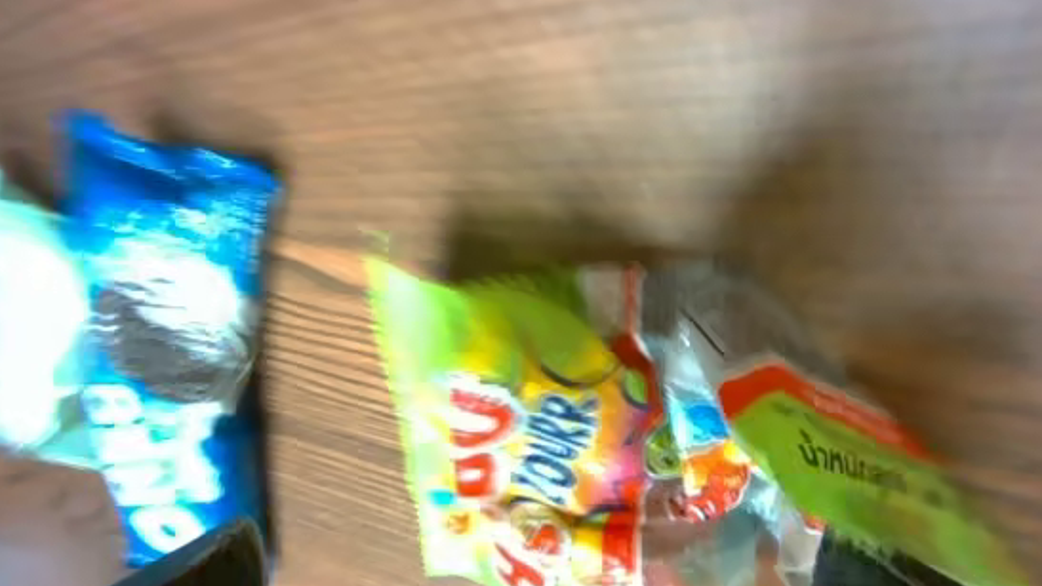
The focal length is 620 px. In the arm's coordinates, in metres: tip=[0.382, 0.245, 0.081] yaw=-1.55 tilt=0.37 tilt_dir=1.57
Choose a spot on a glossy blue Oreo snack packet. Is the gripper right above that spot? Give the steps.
Glossy blue Oreo snack packet: at (170, 204)
Where the gripper would land: (615, 402)
Gap right in the picture ≈ -0.136 m
Gap up in the picture ≈ 0.030 m
Picture right, in the arm's axes = (cos(yaw), sin(yaw)) = (cos(-1.55), sin(-1.55)) = (0.021, -1.000)
Picture up, in the arm's axes = (-sin(yaw), cos(yaw)) = (1.000, 0.021)
Move = gap right * picture right + gap up * picture up = -0.136 * (0.021, -1.000) + 0.030 * (1.000, 0.021) = (0.027, 0.137) m
Target = tip + move = (0.382, 0.245) + (0.027, 0.137) = (0.409, 0.382) m
Length of the move = sqrt(0.027^2 + 0.137^2) = 0.140 m
Lined up (within 0.02 m)? 0.140 >= 0.02, so no
